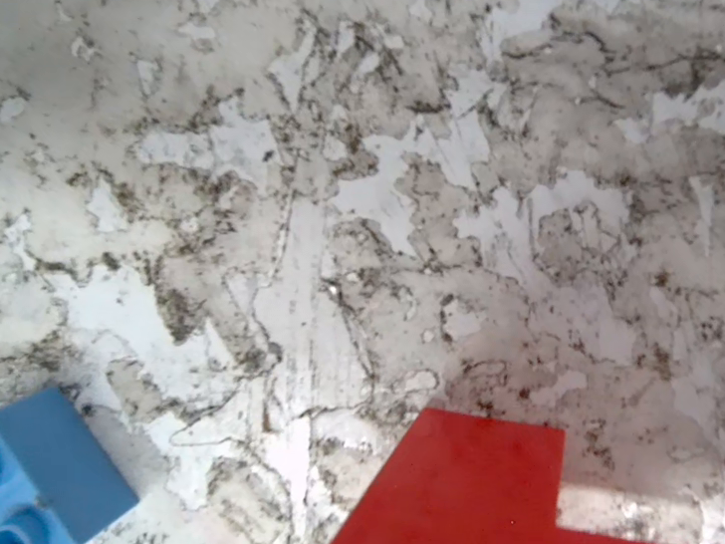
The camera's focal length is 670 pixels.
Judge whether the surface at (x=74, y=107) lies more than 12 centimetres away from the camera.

yes

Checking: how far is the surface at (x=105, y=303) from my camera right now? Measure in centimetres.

17.1 centimetres

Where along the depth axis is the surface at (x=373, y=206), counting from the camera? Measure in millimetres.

146 millimetres

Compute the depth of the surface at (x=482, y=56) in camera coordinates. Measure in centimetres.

13.4 centimetres

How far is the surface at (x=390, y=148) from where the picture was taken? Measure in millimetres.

143 millimetres

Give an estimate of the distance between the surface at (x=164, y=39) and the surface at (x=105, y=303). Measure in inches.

2.2 inches

